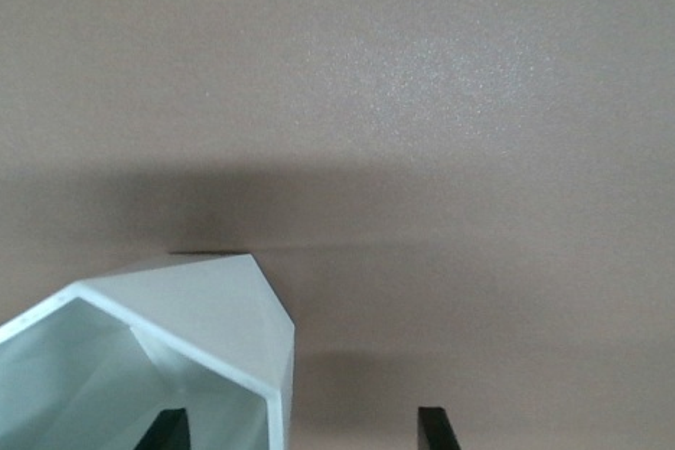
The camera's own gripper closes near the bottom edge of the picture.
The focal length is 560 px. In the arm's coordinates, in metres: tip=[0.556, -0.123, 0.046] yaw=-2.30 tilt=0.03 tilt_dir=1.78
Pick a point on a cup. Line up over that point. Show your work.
Cup: at (107, 385)
Going straight down, the gripper lands at: (303, 431)
Gap right in the picture ≈ -0.067 m
Gap up in the picture ≈ 0.006 m
Picture right, in the arm's axes = (cos(yaw), sin(yaw)) = (cos(-2.30), sin(-2.30)) = (-0.666, -0.746)
Picture up, in the arm's axes = (-sin(yaw), cos(yaw)) = (0.746, -0.666)
Move = gap right * picture right + gap up * picture up = -0.067 * (-0.666, -0.746) + 0.006 * (0.746, -0.666) = (0.049, 0.046) m
Goal = tip + move = (0.556, -0.123) + (0.049, 0.046) = (0.605, -0.077) m
Length of the move = sqrt(0.049^2 + 0.046^2) = 0.067 m
Lined up before the move (within 0.02 m)? 0.067 >= 0.02, so no
